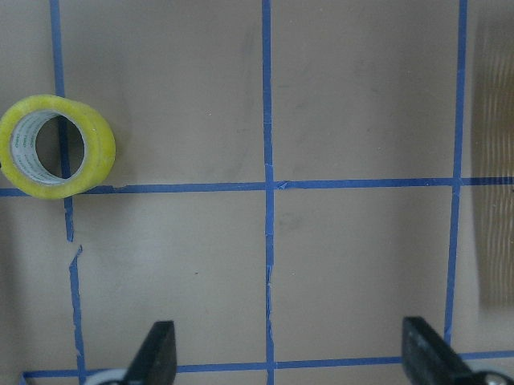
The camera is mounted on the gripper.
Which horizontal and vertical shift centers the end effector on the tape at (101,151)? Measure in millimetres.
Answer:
Left 183 mm; up 77 mm.
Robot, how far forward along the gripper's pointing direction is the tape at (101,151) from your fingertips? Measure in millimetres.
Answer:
247 mm.
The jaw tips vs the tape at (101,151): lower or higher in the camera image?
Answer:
Lower.
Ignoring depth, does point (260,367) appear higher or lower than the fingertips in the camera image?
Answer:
Lower.
